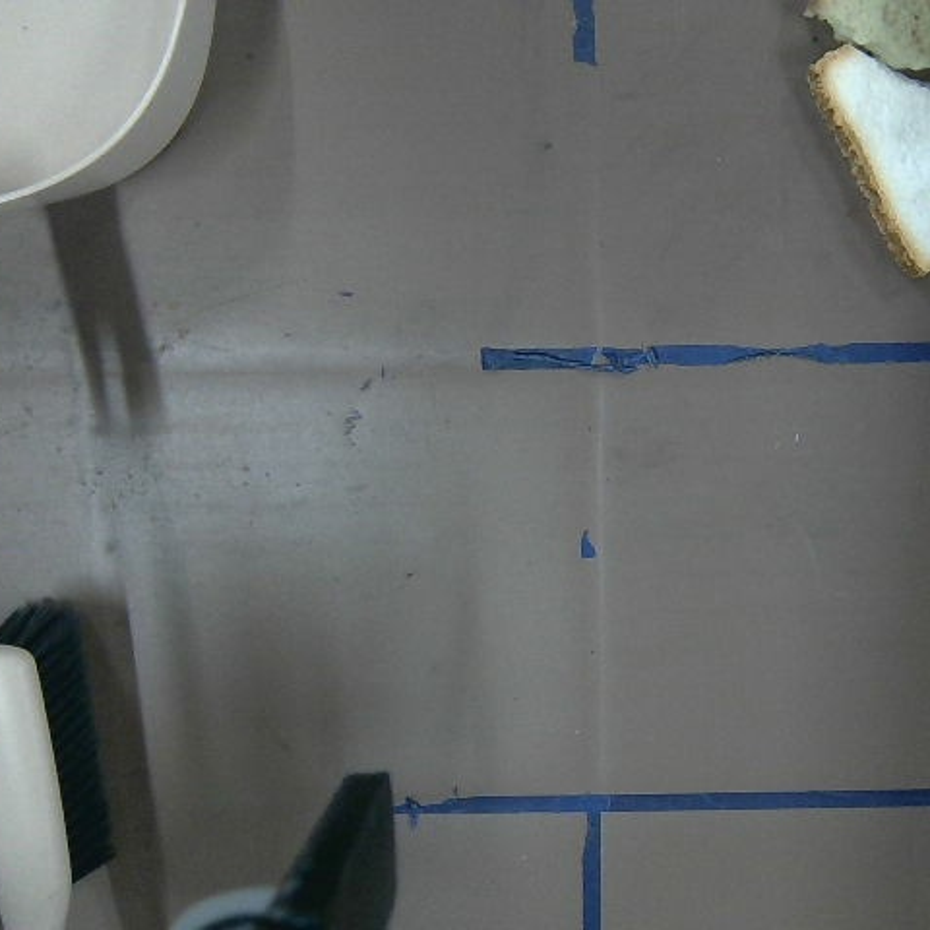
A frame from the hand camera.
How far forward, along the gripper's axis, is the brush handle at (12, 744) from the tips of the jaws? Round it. 25 centimetres.
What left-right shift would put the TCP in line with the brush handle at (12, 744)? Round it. 29 centimetres to the left.
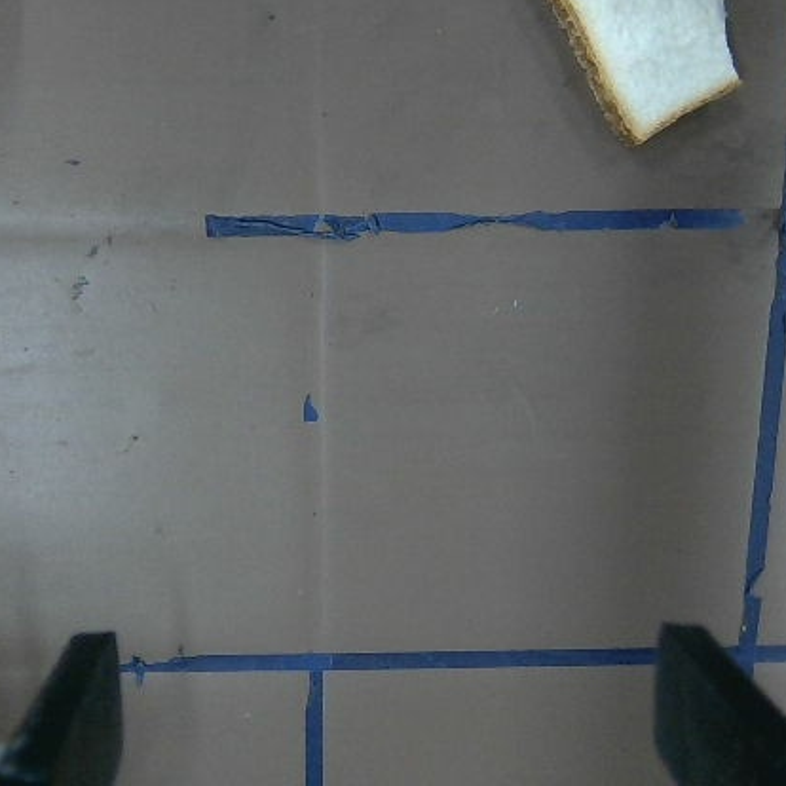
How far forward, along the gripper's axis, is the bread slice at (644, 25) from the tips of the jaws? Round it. 27 centimetres.
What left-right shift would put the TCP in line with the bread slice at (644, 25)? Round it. 14 centimetres to the right.
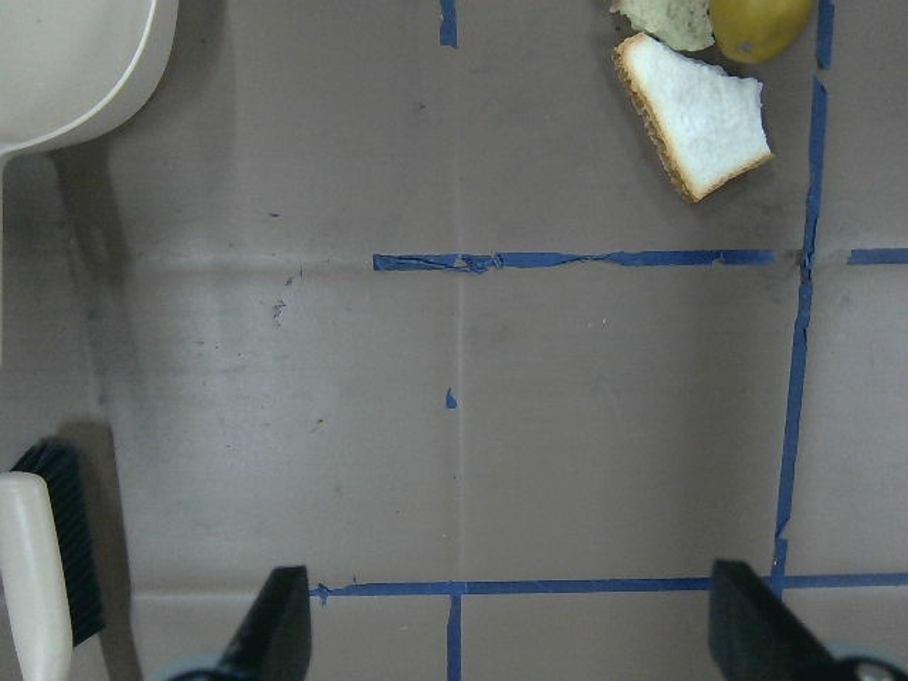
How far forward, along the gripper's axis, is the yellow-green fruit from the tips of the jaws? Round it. 23 centimetres.
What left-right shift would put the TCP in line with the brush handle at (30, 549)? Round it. 28 centimetres to the left.
